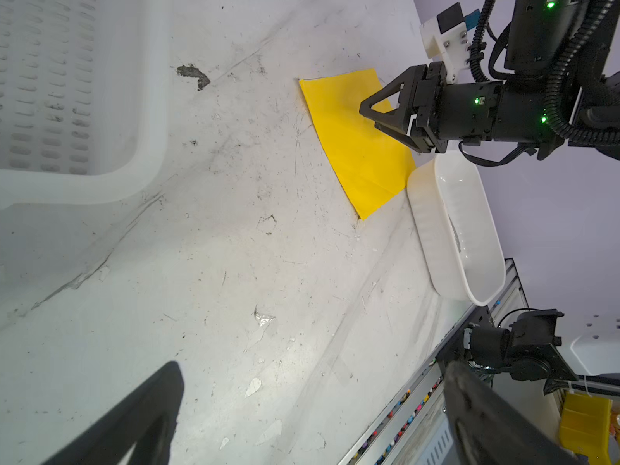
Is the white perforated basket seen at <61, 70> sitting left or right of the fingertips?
left
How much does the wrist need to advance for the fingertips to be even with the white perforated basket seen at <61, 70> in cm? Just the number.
19.0
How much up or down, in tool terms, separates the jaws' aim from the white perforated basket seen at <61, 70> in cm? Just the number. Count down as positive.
-10.1
